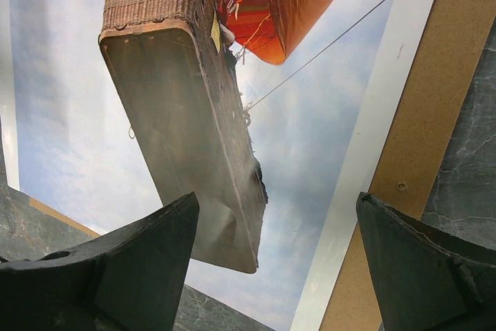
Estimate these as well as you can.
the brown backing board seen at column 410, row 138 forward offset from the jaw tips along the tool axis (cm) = 1.8
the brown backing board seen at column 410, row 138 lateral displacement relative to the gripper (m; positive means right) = 0.063
